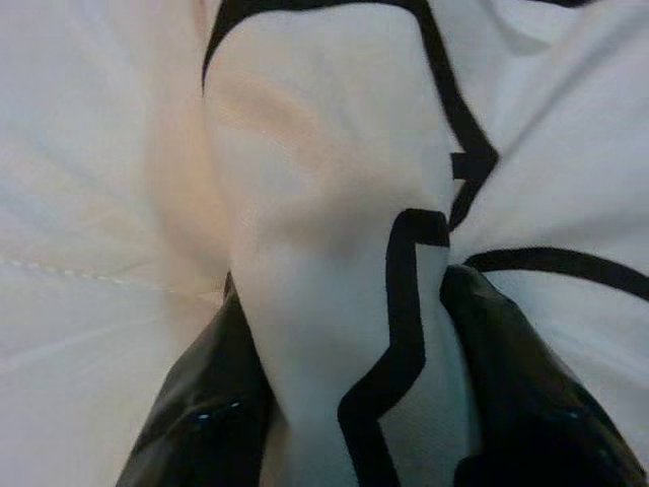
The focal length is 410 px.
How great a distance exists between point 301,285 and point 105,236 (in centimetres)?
6.1

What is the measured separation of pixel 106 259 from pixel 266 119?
5.9 centimetres

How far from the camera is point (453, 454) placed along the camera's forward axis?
0.069 meters

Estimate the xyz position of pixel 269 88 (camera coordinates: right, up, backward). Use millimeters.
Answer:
(-10, 26, -70)

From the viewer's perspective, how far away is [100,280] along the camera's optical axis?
103 millimetres

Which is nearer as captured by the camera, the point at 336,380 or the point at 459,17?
the point at 336,380

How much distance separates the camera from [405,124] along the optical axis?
0.079 m

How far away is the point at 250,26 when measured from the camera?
0.237 feet

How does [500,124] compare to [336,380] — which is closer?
[336,380]

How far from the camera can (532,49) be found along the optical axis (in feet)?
0.307

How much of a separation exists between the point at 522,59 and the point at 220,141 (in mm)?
71

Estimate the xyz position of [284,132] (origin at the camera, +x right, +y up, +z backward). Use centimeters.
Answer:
(-0.7, 1.9, -6.9)

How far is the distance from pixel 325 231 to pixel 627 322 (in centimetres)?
7.5

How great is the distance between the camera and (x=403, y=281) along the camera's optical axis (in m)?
0.075

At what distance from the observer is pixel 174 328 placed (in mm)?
102

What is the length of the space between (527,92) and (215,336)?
0.085 m

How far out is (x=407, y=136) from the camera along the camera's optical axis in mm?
79

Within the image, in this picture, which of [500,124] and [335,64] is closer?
[335,64]

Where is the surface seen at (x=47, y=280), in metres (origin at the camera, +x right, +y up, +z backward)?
(-0.070, -0.009, -0.103)

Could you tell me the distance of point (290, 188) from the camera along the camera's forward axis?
0.221 ft

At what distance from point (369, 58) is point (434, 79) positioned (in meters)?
0.019
